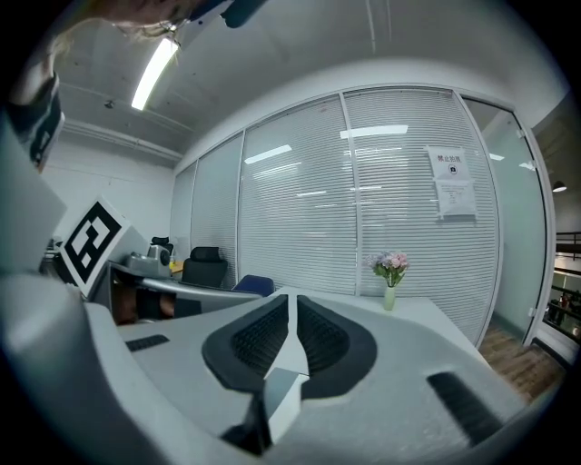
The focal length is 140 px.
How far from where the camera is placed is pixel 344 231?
34.84 inches

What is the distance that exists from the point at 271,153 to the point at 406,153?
1.099m

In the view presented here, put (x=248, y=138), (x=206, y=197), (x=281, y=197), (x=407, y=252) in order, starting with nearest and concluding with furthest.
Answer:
1. (x=407, y=252)
2. (x=281, y=197)
3. (x=248, y=138)
4. (x=206, y=197)

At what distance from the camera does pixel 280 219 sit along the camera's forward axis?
110.6 cm

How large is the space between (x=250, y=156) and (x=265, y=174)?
1.147ft

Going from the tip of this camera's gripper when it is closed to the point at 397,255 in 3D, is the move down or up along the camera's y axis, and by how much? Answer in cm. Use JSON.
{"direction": "down", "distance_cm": 7.8}

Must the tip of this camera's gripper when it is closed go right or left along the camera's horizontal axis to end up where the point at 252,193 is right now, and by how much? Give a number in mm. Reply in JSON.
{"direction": "left", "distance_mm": 376}

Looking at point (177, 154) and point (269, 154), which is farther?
point (177, 154)

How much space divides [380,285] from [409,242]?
33.2 centimetres

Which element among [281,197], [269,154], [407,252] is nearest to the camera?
[407,252]

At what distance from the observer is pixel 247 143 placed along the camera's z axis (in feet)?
4.441

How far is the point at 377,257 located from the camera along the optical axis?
2.088ft

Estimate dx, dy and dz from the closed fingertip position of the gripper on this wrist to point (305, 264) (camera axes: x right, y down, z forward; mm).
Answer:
(99, 212, 887)

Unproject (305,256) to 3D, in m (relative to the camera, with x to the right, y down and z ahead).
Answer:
(0.091, 0.204, 0.997)

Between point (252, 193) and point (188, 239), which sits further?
point (188, 239)

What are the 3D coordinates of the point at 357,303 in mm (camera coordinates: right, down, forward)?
(375, 438, 701)

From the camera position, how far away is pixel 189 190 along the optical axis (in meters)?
1.901

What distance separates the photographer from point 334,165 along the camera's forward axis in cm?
93.0

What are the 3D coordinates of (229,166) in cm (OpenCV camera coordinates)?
(-75.0, -73.3, 144.4)

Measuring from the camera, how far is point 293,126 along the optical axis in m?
1.101

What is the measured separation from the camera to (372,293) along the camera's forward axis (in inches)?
30.51

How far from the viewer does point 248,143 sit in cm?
134.7

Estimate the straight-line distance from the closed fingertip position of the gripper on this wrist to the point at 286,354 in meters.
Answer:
0.445

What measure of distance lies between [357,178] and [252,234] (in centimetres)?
97.4

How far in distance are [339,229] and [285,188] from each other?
1.787ft

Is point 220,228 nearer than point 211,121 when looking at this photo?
Yes

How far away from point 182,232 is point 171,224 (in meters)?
0.707
